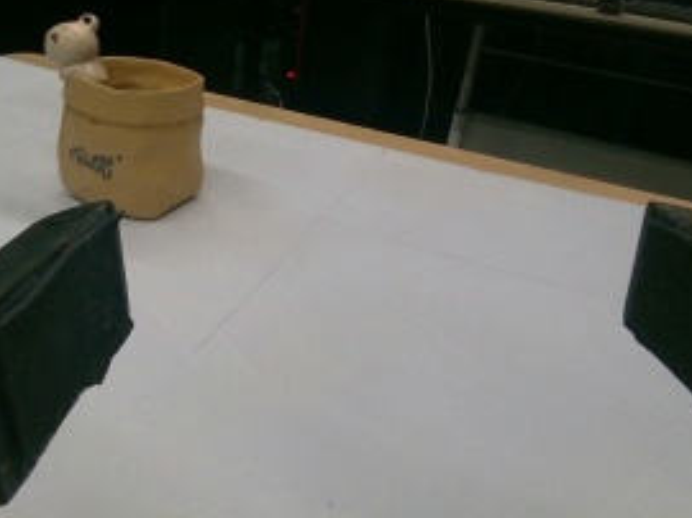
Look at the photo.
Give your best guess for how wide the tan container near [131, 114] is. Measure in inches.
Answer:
3.0 inches wide.
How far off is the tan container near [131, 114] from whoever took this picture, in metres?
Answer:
That's 0.293 metres.
